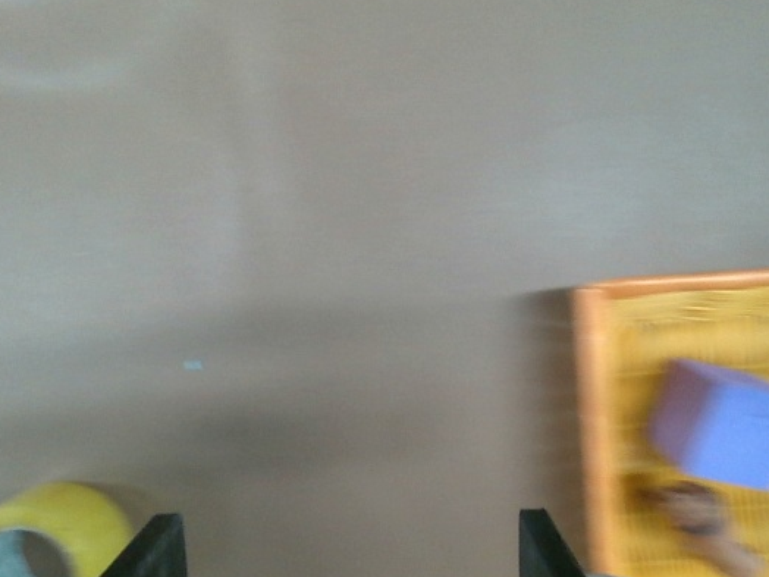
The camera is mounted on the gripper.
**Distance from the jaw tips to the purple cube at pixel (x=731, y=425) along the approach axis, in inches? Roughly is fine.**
7

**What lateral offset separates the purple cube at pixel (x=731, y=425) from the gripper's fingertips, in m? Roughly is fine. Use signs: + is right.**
0.22

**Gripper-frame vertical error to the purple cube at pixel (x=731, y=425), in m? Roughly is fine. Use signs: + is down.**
0.03

